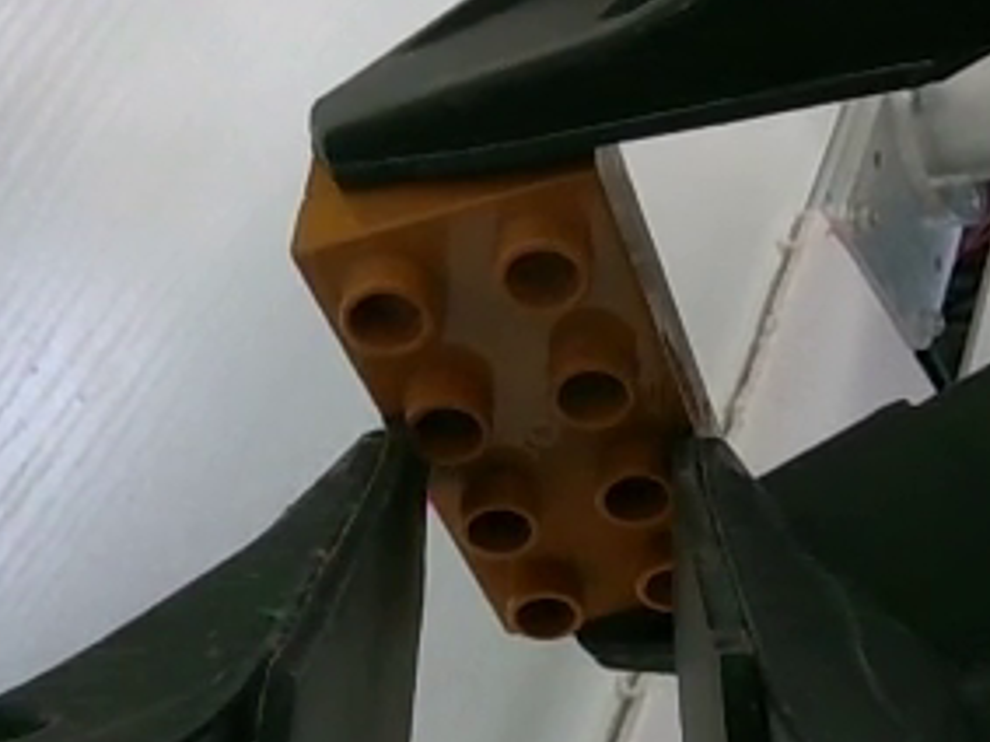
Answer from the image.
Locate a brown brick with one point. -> column 508, row 334
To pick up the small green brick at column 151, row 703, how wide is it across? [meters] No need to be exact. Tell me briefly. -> I don't see a small green brick.
